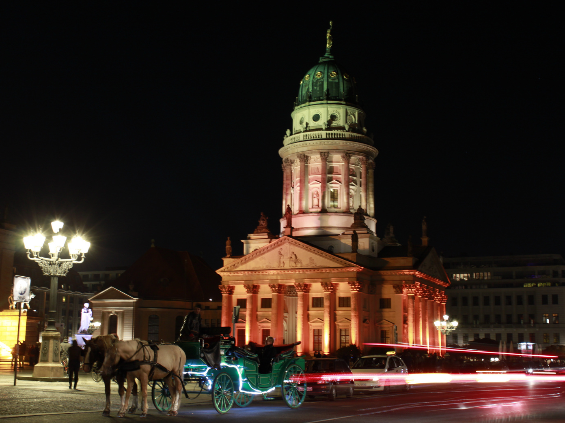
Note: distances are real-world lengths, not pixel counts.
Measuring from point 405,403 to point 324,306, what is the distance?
4221cm

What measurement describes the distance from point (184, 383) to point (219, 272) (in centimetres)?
5171

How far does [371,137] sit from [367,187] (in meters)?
5.64

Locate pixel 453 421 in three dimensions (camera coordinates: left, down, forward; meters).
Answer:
(-4.25, 5.25, 17.78)

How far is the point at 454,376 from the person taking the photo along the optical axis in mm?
44948

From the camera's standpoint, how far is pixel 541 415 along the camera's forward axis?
19642 mm

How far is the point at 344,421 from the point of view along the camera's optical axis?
58.5ft

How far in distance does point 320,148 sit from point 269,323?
19.4 meters

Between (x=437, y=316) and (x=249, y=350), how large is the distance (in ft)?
199

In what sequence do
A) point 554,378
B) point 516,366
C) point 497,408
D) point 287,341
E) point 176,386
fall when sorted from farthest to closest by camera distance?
point 287,341 → point 516,366 → point 554,378 → point 497,408 → point 176,386

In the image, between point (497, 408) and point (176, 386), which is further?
point (497, 408)

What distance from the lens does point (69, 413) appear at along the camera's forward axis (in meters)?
18.2

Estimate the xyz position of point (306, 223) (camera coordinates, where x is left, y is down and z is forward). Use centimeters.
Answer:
(-254, 126, 7516)

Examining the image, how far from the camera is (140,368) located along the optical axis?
17.5 m

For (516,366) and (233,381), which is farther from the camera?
(516,366)

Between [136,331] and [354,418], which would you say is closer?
[354,418]

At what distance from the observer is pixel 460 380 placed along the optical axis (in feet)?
148

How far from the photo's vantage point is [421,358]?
182 ft

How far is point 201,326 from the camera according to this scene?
67.1ft

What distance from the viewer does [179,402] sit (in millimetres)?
18660

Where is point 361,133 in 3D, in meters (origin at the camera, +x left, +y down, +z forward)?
(-8.61, -8.56, 77.90)

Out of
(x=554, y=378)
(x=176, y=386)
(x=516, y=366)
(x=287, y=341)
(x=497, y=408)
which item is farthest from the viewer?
(x=287, y=341)

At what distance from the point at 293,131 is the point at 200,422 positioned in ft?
210
